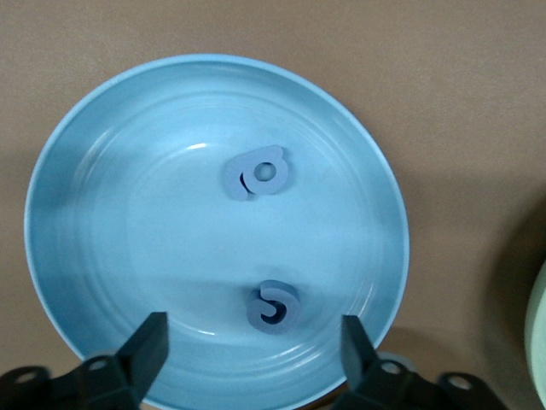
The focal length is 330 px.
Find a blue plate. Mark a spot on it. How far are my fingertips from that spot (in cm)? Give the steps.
Where the fingertips would meet: at (254, 333), depth ≈ 16.4 cm
Blue plate: at (137, 231), depth ≈ 18.7 cm
Ahead = object depth - fingertip depth = 18.7 - 16.4 = 2.3 cm
Right of the fingertips ≈ -6.8 cm
Down from the fingertips ≈ -5.0 cm
Total distance = √(ahead² + right² + down²) = √(2.3² + (-6.8)² + (-5.0)²) = 8.7 cm
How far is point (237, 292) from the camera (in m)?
0.194
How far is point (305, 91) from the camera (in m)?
0.151
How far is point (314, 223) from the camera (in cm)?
18.1
